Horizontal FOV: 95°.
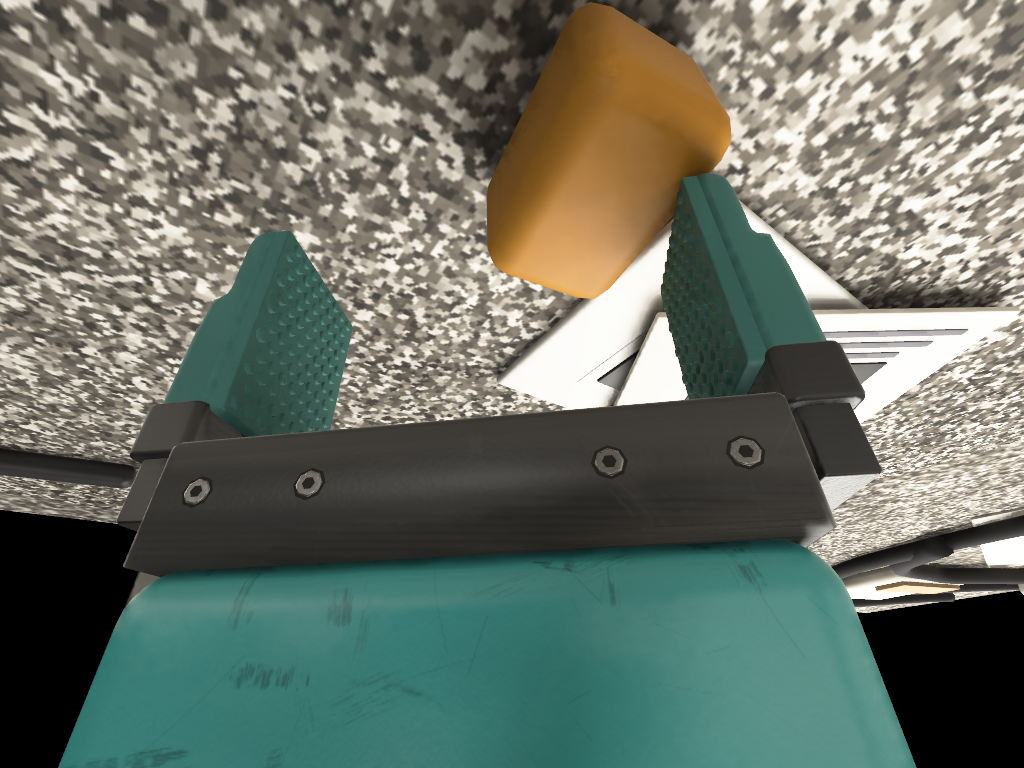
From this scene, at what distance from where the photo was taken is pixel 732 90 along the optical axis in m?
0.129

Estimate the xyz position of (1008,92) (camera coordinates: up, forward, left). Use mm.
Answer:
(83, 133, -141)

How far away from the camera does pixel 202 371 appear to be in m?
0.092

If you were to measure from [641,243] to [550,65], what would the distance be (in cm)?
4.8

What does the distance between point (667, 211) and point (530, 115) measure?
42mm

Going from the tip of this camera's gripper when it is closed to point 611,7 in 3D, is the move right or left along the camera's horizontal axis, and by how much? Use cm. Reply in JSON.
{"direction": "right", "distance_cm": 2.8}

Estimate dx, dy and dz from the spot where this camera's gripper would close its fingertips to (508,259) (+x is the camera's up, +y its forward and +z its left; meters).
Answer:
(0.001, -0.002, -0.005)

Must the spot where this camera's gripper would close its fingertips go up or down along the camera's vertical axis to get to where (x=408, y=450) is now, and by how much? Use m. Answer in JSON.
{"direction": "down", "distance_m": 0.043}

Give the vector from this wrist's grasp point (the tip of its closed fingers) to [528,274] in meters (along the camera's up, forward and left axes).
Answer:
(-0.002, 0.002, -0.010)

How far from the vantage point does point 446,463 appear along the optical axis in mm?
67

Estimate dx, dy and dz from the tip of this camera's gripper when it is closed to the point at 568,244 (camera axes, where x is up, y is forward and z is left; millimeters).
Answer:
(3, -6, -20)

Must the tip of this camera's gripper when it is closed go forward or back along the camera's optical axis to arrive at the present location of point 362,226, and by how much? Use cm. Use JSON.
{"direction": "forward", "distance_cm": 3.3}

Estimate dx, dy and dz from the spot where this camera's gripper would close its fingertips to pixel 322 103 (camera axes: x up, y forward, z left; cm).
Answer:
(4.4, 0.0, 4.6)

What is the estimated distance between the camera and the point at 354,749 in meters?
0.049

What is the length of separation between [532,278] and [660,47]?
2.36 inches

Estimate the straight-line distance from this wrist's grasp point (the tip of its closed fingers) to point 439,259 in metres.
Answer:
0.053

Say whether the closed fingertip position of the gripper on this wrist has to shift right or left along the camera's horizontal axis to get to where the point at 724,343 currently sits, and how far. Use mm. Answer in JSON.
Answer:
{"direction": "right", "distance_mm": 46}

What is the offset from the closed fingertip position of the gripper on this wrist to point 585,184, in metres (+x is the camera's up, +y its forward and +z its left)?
(0.013, -0.020, -0.023)

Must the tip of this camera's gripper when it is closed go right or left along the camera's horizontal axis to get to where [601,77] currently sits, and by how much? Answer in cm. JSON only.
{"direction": "right", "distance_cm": 2.3}

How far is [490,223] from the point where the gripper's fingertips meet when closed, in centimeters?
1.2
